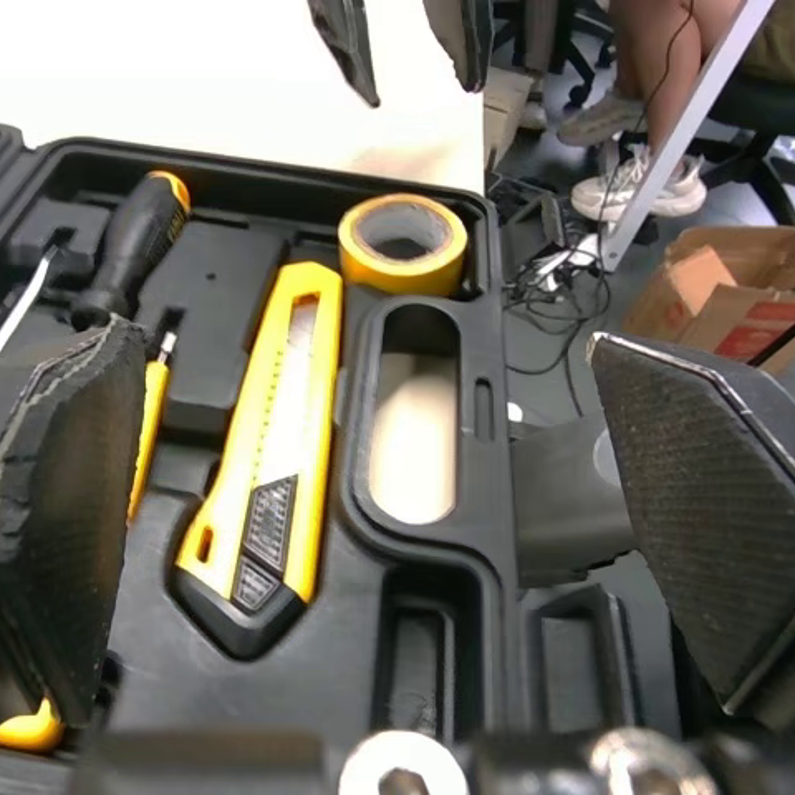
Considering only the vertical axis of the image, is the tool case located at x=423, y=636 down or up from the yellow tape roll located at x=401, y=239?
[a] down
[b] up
a
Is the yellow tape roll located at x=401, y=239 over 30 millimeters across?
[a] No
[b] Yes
b
